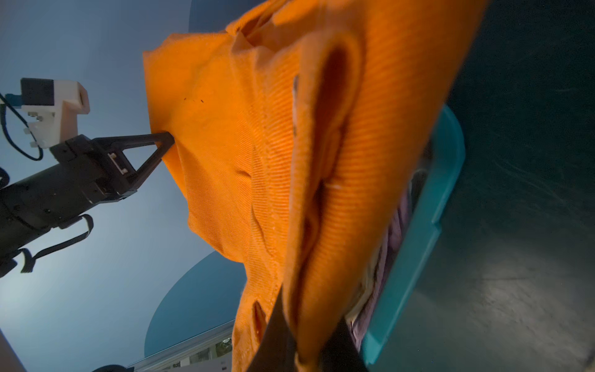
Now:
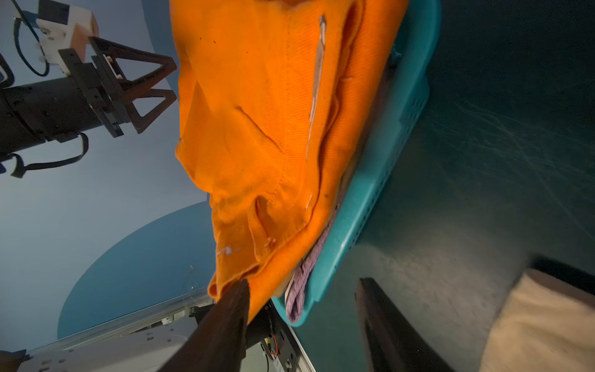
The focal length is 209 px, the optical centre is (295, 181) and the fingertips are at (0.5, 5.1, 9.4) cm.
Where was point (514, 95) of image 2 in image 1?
[559, 163]
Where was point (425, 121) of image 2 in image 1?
[463, 179]
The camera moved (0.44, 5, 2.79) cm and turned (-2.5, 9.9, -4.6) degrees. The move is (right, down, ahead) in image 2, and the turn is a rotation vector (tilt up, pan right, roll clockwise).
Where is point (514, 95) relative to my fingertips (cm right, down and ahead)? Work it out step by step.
In image 1: (559, 163)
Lens distortion: small
Without the rotation = (559, 163) rotated by (2.5, -9.9, 4.6) degrees = (483, 174)
Shift in y = 174 - 95 = 79 px
Pixels from centre = 174 - 181 = -7 px
Depth = (focal length × move down - pixels from centre × move ahead) / shift = (209 × 5 - (-7) × 2.79) / 79 = (1045 - (-19.53)) / 79 = 1064.53 / 79 = 13.5 cm
Right of the camera ≈ 14.2 cm
Down from the camera ≈ -5.2 cm
Offset = (right, down, depth) - fingertips = (14.2, -5.2, 13.5) - (0.5, 5.1, 9.4) = (13.7, -10.3, 4.1) cm
Between the fingers? no
